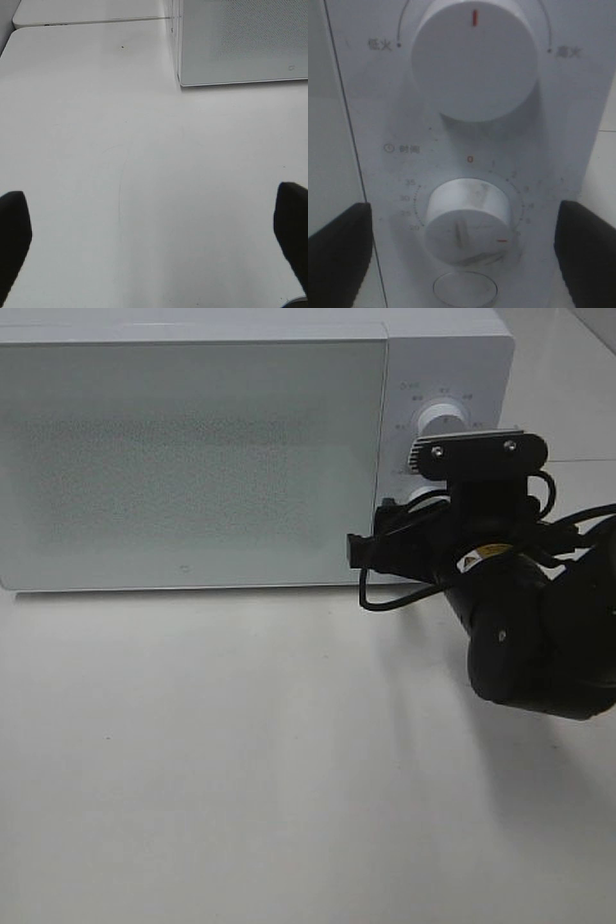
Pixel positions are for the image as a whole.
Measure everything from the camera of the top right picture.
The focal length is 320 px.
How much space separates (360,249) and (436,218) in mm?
31

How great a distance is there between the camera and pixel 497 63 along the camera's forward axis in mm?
89

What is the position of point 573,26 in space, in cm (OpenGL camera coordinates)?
(3.4, 3.9, -9.8)

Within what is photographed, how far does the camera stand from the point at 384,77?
0.111 meters

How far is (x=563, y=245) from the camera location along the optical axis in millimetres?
115

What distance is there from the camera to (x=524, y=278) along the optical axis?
0.173 metres

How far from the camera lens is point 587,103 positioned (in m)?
0.113

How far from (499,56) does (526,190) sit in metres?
0.067

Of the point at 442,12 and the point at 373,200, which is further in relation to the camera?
the point at 373,200

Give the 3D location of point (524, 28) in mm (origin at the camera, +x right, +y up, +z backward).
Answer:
(17, 33, -84)

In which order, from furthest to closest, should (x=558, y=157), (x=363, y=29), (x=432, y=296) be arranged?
(x=432, y=296) > (x=558, y=157) > (x=363, y=29)

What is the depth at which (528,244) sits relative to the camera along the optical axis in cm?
15.7

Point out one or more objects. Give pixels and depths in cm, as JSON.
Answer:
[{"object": "larger knob", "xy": [475, 61], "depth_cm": 8.9}, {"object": "round button", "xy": [465, 288], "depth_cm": 18.1}]

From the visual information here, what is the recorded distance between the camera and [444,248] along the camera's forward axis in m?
0.136

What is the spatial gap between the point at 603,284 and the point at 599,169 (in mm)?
288

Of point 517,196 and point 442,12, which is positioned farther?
point 517,196

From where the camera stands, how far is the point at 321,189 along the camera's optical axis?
5.71 inches

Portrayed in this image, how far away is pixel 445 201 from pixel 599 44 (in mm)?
79
